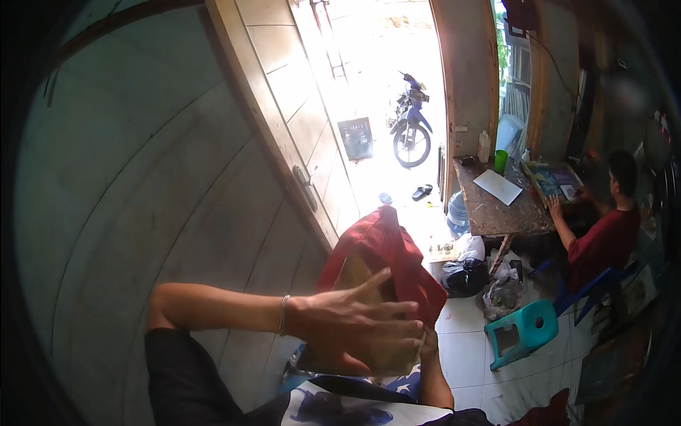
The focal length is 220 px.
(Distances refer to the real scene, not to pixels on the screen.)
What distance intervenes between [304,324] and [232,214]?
0.66 meters

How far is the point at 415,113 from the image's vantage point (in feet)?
8.57

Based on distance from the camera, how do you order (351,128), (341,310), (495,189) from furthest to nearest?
(351,128)
(495,189)
(341,310)

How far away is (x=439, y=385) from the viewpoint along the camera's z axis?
39.0cm

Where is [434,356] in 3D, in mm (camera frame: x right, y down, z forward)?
(250, 417, 495)

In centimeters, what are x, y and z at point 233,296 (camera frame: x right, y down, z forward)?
(-14.8, 10.9, 23.7)

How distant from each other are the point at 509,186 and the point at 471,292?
781 millimetres

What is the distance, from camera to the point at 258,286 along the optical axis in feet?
2.85

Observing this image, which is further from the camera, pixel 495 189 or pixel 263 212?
pixel 495 189

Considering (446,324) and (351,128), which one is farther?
(351,128)

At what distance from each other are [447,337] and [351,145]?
2.90 m

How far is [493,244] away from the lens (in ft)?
5.20

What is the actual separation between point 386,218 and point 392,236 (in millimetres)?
33

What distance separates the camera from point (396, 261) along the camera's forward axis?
304 millimetres

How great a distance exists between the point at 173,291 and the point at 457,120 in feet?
5.47

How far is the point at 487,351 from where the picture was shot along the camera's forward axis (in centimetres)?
105.1

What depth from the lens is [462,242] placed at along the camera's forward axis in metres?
1.62

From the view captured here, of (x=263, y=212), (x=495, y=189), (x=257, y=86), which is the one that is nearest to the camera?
(x=257, y=86)

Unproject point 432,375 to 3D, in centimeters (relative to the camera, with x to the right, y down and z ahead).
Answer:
(22.7, 43.8, 42.9)

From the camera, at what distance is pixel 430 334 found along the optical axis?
51.2 cm

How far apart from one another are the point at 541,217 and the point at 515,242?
0.58m

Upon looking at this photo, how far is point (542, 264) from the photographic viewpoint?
3.654ft
